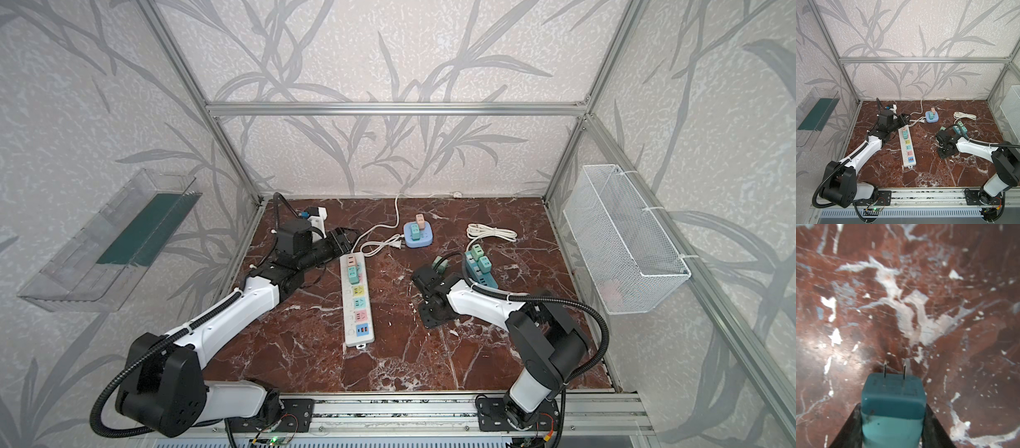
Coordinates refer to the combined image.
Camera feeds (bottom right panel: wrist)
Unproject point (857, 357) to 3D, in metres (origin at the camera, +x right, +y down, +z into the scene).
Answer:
(-0.041, 0.017, 0.096)

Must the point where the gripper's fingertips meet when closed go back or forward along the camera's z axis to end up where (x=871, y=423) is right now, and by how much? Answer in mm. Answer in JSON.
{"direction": "back", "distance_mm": 18}

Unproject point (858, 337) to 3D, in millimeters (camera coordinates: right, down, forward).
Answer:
(-39, 1, 93)

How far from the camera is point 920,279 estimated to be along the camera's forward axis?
89 millimetres

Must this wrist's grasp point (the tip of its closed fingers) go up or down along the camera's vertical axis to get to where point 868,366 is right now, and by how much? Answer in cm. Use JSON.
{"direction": "up", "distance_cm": 2.8}

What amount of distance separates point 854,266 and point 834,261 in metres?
0.013

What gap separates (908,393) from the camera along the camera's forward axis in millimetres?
81

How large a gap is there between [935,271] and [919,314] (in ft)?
0.094

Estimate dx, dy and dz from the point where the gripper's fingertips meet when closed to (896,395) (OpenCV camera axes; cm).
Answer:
(0.7, -1.6, -1.5)

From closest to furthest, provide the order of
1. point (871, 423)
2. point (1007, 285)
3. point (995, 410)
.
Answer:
1. point (871, 423)
2. point (1007, 285)
3. point (995, 410)

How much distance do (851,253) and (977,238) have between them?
0.268ft

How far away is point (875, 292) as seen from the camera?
0.087 m

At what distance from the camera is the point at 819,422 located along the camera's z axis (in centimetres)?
10.6

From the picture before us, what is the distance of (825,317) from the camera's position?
0.086 m

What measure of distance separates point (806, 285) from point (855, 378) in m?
0.075

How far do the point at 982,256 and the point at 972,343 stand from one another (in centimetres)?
5.5

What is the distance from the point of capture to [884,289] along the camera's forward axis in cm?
8.8

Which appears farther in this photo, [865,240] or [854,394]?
[854,394]

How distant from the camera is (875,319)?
9.1 centimetres

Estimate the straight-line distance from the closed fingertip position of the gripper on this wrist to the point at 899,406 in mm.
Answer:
22

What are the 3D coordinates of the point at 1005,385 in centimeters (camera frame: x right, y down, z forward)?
(7.8, 3.8, 11.6)

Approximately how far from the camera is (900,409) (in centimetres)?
7.6

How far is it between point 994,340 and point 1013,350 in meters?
0.017

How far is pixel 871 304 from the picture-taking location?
0.291 ft

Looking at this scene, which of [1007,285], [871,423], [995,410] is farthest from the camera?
[995,410]

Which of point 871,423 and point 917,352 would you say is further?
point 917,352

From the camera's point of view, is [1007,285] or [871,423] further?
[1007,285]
